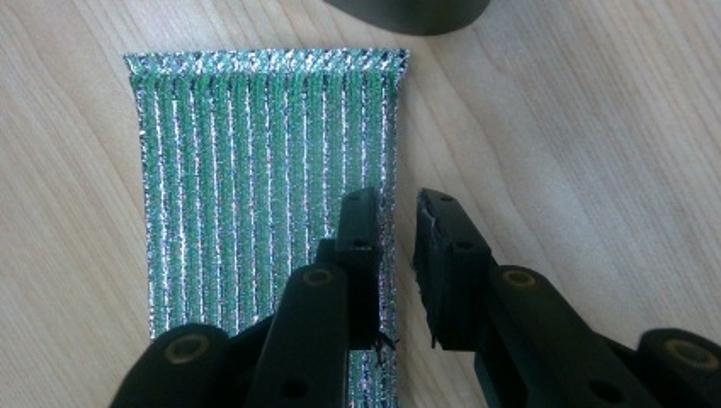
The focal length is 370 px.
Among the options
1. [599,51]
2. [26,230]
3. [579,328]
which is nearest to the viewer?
[579,328]

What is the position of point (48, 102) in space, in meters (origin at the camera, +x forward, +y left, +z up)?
(0.139, 0.118, 0.038)

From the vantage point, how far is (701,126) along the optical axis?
4.82 inches

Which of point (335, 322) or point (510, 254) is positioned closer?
point (335, 322)

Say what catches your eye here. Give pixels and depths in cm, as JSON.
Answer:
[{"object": "bare wooden table", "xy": [596, 128], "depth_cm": 12.5}]

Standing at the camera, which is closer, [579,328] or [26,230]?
[579,328]

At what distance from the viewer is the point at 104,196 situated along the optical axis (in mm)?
141

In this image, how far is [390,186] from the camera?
0.432 feet

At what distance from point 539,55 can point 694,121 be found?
0.183ft

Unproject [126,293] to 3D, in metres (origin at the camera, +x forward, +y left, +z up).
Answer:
(0.145, 0.092, -0.035)

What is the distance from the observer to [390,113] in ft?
0.42

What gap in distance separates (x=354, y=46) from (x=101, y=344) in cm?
15.3

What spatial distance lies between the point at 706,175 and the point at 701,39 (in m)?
0.04

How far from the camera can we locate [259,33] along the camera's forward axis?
13.1cm

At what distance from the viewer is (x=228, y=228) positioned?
5.31 inches

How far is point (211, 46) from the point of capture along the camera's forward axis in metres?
0.13

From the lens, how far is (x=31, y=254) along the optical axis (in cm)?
14.6

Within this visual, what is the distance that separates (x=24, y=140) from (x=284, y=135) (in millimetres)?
104
